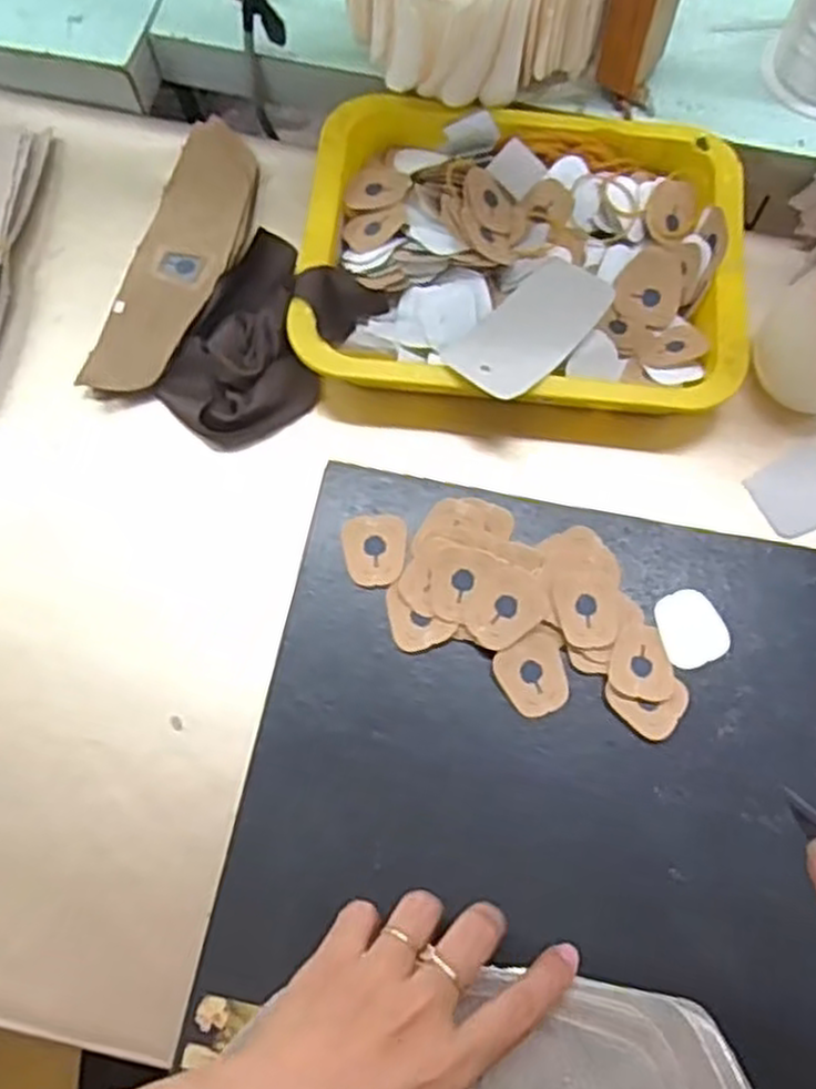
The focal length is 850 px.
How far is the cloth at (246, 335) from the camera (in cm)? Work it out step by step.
Opposite edges: (330, 266), (203, 440)
Physical span ≈ 12.6 cm
Span in the image = sqrt((330 - 203)^2 + (440 - 266)^2) = 215 px
Depth = focal length * physical span / span in the image = 850 * 12.6 / 215 = 49.8 cm
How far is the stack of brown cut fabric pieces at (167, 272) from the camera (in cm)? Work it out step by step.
Opposite edges: (233, 130), (112, 394)
Physical span ≈ 17.7 cm
Span in the image = sqrt((233 - 112)^2 + (394 - 130)^2) = 290 px
Depth = focal length * physical span / span in the image = 850 * 17.7 / 290 = 51.9 cm
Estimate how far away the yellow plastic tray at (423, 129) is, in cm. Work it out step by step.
Opposite edges: (301, 241), (747, 287)
Physical span ≈ 27.0 cm
Span in the image = sqrt((747 - 301)^2 + (287 - 241)^2) = 448 px
Depth = focal length * physical span / span in the image = 850 * 27.0 / 448 = 51.2 cm
